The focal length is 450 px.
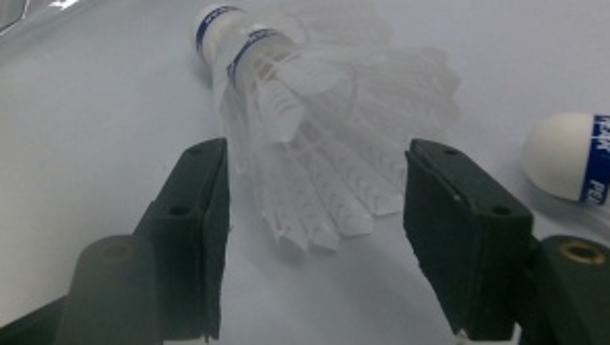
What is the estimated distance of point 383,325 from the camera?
0.125m

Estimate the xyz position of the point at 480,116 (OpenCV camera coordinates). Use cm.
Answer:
(6.2, -2.0, 16.2)

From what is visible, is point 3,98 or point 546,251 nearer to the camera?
point 546,251

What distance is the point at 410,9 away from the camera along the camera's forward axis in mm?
198

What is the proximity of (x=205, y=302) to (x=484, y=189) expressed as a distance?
0.051 m

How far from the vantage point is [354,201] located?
5.73 inches

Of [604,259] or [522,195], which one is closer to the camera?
[604,259]

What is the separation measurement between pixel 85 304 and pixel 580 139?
127 millimetres

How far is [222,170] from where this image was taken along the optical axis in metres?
0.090

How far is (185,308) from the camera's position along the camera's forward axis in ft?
0.242

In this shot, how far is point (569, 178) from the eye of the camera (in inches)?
5.05

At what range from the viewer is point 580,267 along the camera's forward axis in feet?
0.215

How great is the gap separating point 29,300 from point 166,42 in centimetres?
11.8

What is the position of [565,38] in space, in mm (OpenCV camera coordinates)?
(104, -54, 182)

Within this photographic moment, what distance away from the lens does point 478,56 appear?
0.586 feet
